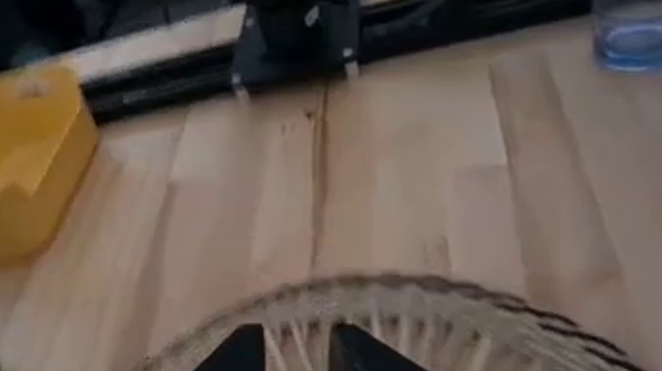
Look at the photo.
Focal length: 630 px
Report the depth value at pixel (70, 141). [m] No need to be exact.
0.58

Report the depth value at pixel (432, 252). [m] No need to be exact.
0.43

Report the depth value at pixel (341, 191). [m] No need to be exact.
0.49

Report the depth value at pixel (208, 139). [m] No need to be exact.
0.60

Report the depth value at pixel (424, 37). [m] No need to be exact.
0.60

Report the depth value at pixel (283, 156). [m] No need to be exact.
0.55

